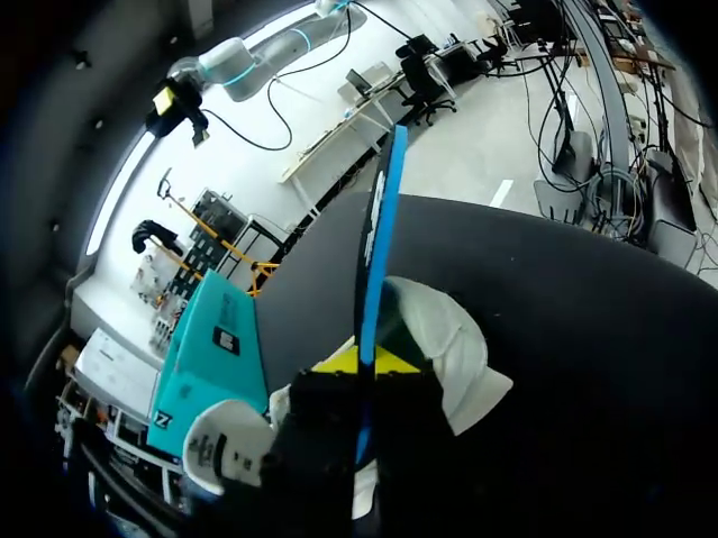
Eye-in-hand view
1. Tell me the distance from the viewpoint to the insole at pixel 376,247.
About 0.09m
2. Estimate the distance from the camera to the spot at 212,294.
About 0.46m
3. Camera distance of the spot at 274,367?
About 0.36m
4. How much distance separates the camera from the spot at 434,130?
About 2.37m
5. Is it more than 4m from the camera to the spot at 396,109?
No
6. Which is the more faraway one, the spot at 230,208 or the spot at 311,334?
The spot at 230,208
